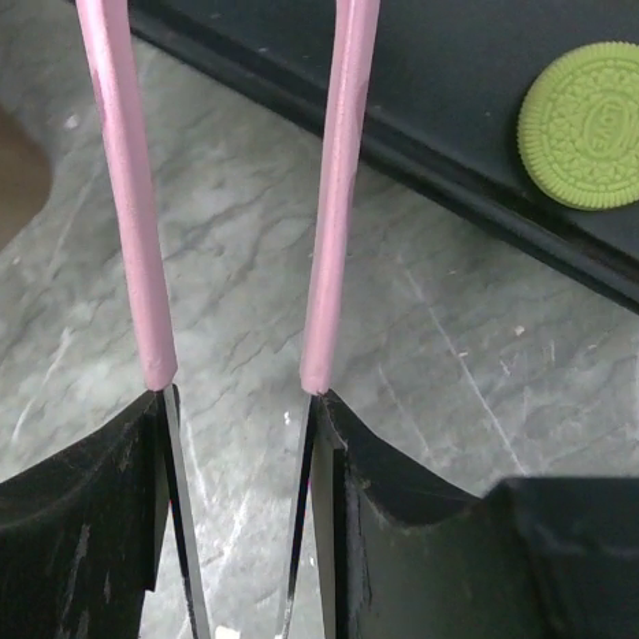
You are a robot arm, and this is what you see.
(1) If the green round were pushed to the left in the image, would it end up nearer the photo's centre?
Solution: Yes.
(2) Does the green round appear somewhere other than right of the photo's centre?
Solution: No.
